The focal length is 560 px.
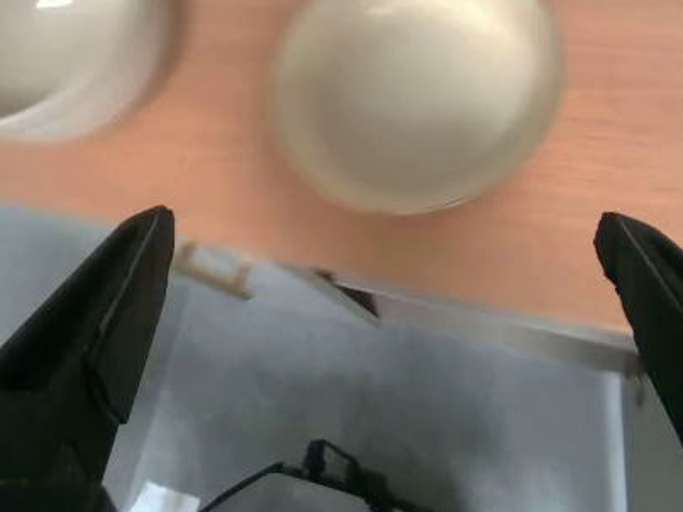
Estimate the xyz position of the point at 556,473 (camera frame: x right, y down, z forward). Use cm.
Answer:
(35.6, 36.0, 92.5)

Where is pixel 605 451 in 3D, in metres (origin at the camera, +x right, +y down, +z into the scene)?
(0.434, 0.321, 0.915)

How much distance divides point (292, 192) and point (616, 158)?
6.31 inches

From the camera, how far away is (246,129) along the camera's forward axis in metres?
0.307

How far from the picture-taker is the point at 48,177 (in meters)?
0.325

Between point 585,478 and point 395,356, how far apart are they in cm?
37.0

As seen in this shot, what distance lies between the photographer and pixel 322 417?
3.440 ft

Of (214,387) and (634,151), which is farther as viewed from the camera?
(214,387)

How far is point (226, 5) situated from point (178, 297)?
2.912 ft

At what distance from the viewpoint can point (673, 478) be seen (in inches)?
21.80

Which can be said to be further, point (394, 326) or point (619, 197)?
point (394, 326)

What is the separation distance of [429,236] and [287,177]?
0.082m

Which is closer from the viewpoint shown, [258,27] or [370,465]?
[258,27]

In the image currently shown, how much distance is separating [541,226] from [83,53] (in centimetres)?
28.5

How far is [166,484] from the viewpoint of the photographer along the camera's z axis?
1.099m

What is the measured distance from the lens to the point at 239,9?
13.11 inches

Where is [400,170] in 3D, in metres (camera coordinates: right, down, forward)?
(0.030, -0.044, 0.282)

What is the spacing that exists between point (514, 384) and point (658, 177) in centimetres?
77.9

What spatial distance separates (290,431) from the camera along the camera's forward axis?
3.470 feet

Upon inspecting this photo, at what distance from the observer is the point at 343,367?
106.0cm

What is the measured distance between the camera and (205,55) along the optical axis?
32.8 centimetres
